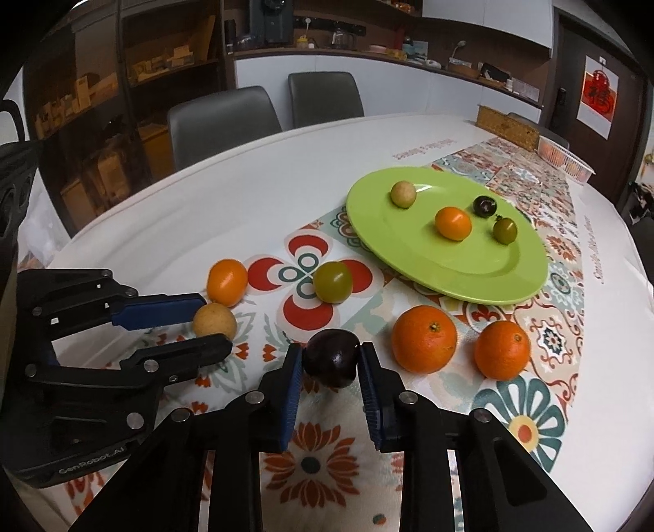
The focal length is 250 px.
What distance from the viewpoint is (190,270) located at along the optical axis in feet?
0.664

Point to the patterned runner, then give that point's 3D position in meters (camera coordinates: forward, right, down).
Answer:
(315, 463), at (0.109, -0.008, 0.097)

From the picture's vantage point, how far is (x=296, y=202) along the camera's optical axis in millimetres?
271

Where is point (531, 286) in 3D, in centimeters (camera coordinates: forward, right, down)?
(16.4, 17.0, 0.4)

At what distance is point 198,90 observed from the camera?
0.894 metres

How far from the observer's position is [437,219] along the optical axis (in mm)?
215

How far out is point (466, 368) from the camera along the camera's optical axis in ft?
0.471

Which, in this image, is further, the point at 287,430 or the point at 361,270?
the point at 361,270

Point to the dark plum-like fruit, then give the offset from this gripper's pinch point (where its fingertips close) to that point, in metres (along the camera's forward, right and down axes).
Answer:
[332,358], offset (-0.020, 0.000, -0.002)

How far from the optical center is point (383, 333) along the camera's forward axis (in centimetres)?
16.4

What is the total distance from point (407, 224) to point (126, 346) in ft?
0.905

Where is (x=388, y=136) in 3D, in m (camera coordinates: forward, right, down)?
(0.469, 0.124, -0.313)

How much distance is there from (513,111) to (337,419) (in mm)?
2076

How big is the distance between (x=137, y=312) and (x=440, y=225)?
0.242 metres

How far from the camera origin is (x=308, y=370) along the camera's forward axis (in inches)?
4.59

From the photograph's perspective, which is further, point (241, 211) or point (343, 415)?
point (241, 211)

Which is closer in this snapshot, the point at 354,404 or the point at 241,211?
the point at 354,404

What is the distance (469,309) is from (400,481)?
0.133m

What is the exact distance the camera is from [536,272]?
17.7 centimetres
